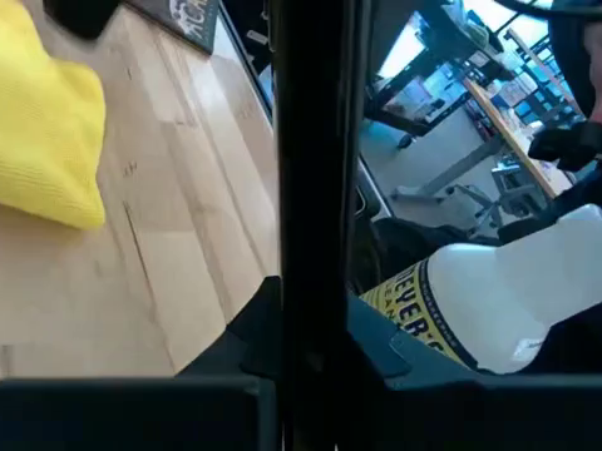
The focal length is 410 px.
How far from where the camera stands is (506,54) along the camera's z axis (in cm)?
284.8

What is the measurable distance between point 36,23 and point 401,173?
9.278ft

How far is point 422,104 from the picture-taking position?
2.871 metres

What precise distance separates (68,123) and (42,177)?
4.8cm

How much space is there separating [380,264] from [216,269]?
0.511 ft

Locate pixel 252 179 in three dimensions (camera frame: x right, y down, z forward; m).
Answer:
(-0.044, -0.041, 0.360)

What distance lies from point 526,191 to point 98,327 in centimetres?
292.7

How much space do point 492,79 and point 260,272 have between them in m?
3.087

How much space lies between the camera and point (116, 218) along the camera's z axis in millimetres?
243

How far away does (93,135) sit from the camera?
0.245m

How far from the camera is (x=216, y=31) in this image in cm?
46.4

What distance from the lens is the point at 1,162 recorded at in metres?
0.178

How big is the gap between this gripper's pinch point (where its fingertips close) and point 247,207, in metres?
0.232

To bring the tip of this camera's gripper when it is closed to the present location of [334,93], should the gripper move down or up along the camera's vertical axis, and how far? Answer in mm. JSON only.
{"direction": "up", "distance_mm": 38}

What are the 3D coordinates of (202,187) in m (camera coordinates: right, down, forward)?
(-0.077, -0.030, 0.311)

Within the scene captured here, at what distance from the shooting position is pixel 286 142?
0.059 m

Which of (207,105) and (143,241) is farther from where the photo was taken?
(207,105)

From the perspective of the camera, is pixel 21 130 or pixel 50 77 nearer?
pixel 21 130

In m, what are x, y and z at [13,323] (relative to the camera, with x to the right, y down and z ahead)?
(-0.133, 0.045, 0.175)

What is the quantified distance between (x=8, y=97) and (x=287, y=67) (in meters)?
0.209

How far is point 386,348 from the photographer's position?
69 millimetres

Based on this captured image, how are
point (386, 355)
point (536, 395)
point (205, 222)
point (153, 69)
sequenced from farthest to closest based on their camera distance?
point (153, 69) > point (205, 222) > point (386, 355) > point (536, 395)

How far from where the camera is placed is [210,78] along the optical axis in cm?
40.6

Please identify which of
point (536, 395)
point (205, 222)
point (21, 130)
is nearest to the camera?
point (536, 395)

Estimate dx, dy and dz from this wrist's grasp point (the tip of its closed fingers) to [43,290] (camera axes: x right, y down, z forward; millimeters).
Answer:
(-130, 12, 82)

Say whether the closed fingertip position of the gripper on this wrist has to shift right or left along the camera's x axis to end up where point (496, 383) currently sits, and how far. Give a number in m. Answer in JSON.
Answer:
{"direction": "right", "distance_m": 0.017}

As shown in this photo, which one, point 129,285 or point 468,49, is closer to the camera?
point 129,285
